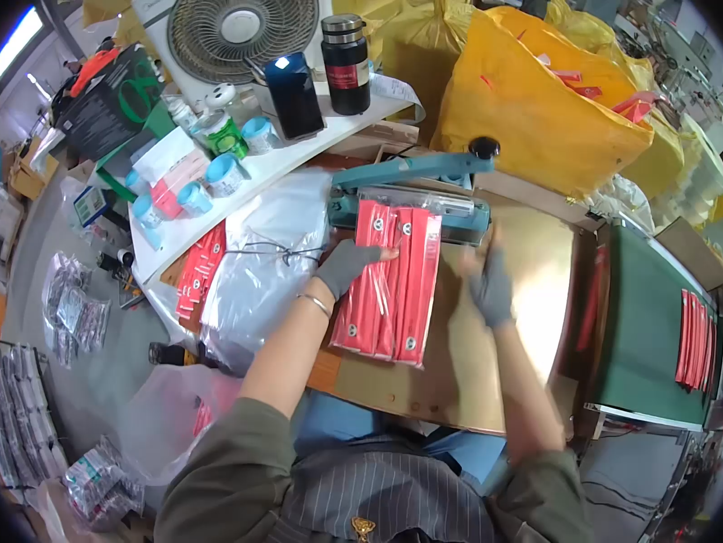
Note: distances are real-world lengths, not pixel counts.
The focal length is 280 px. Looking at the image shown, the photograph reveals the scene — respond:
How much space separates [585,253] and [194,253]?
884 millimetres

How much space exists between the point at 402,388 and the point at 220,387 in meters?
0.373

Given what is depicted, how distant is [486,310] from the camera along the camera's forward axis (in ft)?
1.168

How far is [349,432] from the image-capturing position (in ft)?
1.558

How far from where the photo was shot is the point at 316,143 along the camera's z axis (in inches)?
19.41

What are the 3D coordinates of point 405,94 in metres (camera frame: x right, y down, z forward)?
(0.096, -0.385, 0.509)

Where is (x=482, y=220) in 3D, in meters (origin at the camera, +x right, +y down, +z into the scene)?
(0.220, -0.094, 0.463)

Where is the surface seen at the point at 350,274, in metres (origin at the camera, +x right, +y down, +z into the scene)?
(-0.016, 0.004, 0.414)

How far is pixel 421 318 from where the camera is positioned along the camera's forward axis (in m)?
0.408

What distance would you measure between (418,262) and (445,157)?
16.1 centimetres

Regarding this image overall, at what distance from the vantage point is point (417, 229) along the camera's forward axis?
41.0 centimetres

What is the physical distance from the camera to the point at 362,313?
0.420 m

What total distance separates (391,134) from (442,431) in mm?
638

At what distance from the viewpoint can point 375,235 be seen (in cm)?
42.7

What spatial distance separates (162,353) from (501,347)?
902 millimetres

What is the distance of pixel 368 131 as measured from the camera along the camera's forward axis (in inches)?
20.51

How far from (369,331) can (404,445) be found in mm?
254

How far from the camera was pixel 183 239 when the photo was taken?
0.455m
